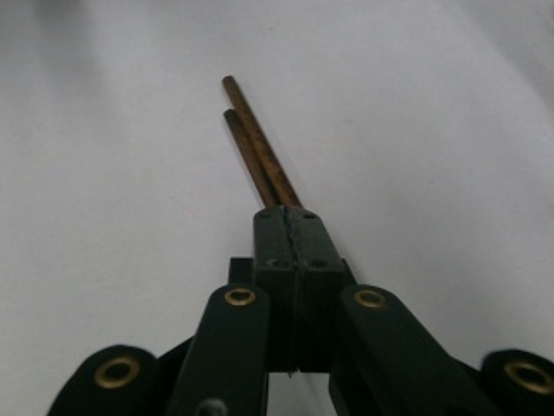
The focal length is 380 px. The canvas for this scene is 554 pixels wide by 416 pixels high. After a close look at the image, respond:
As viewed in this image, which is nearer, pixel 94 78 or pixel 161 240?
pixel 161 240

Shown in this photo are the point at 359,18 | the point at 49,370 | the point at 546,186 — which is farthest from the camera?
the point at 359,18

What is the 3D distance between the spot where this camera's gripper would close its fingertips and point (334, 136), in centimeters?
4.1

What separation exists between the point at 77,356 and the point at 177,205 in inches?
2.06

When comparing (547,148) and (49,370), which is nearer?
(49,370)

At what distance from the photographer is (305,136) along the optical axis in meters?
0.129

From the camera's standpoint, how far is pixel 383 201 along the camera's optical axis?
0.121 m

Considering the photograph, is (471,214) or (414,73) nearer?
(471,214)

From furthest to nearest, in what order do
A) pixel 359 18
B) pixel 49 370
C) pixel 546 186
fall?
pixel 359 18 → pixel 546 186 → pixel 49 370

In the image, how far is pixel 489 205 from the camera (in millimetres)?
120

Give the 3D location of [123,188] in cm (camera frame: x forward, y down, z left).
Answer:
(12.2, -0.7, 5.1)

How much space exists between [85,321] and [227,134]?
0.244ft

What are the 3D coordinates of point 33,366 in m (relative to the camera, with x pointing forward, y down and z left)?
(0.100, 0.045, 0.069)

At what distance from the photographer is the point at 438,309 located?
0.108 m

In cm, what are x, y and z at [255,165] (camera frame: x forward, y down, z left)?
(12.4, -1.4, 0.7)

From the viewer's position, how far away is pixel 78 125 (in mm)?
131

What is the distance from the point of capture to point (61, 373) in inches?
3.93

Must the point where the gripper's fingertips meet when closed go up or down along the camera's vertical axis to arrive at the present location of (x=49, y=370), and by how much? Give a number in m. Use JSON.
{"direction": "down", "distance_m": 0.039}

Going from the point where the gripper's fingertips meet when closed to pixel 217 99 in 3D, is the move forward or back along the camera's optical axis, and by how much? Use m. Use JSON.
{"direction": "forward", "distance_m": 0.023}

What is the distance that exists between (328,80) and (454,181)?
0.055 m

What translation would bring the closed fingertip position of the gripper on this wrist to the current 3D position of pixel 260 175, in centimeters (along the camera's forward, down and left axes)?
(0.9, -1.7, 0.5)

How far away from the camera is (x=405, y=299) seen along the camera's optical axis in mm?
109

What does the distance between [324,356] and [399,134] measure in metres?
0.084

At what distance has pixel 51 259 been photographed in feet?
0.368

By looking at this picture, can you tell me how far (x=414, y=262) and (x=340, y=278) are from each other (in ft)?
0.173

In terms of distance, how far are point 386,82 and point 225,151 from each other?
0.063 meters

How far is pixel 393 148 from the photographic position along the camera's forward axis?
128mm
